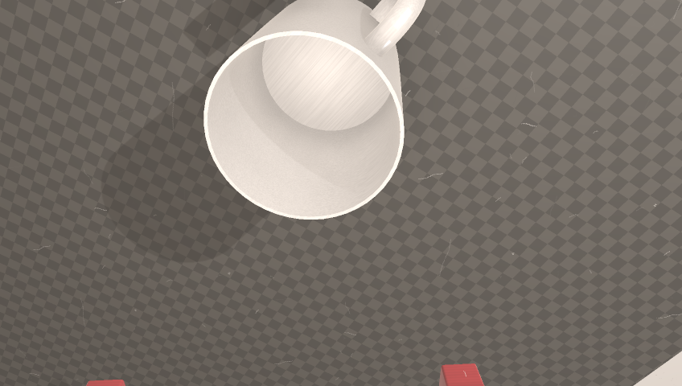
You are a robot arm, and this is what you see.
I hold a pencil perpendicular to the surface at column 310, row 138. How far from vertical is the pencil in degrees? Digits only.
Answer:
89
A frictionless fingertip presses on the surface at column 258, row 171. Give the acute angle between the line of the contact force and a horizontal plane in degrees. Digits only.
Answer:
0
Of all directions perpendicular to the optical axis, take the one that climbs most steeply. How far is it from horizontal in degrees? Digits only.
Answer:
30
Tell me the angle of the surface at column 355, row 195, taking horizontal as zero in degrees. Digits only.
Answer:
90
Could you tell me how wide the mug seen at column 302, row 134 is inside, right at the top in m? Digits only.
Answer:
0.08
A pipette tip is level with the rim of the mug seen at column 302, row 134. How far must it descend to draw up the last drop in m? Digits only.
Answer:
0.10
